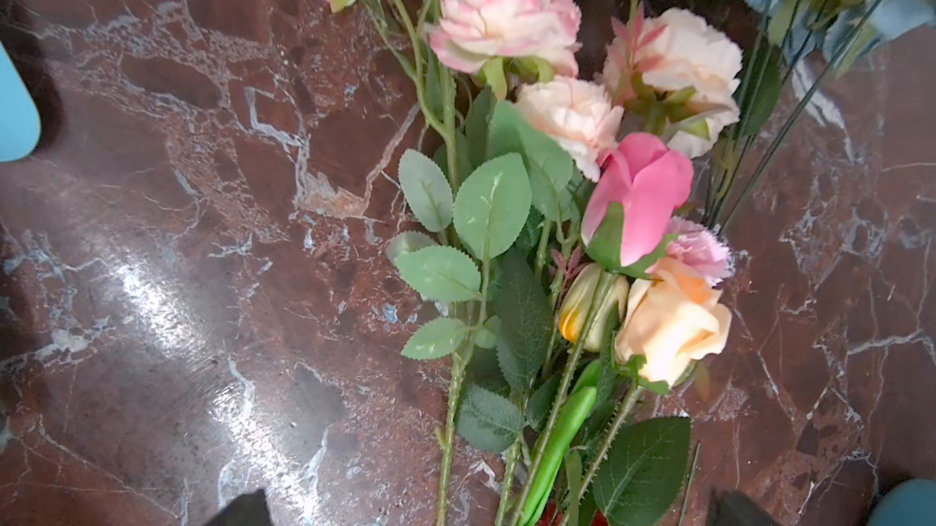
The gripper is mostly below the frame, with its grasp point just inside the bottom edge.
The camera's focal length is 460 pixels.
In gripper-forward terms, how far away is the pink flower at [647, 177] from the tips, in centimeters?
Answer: 12.7 centimeters.
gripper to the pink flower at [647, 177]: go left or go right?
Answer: Right.
